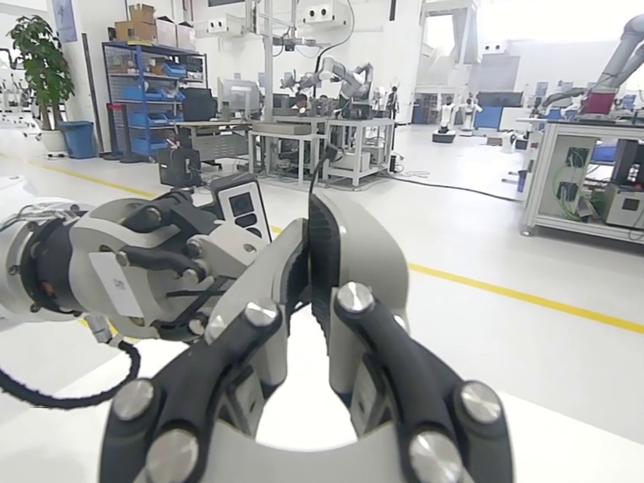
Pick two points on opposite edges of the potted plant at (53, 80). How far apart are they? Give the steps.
Real span ~ 50.2 cm
Edge pixels: (29, 88), (70, 75)
Span in pixels = sqrt((70 - 29)**2 + (88 - 75)**2) = 43 px
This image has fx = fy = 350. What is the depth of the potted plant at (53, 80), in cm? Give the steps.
Depth = focal length * real span / span in pixels = 350 * 50.2 / 43 = 408.6 cm
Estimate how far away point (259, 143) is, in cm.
409.0
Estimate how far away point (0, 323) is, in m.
0.225
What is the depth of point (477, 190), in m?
3.933
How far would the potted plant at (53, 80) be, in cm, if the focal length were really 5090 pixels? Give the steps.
Depth = focal length * real span / span in pixels = 5090 * 50.2 / 43 = 5942.3 cm
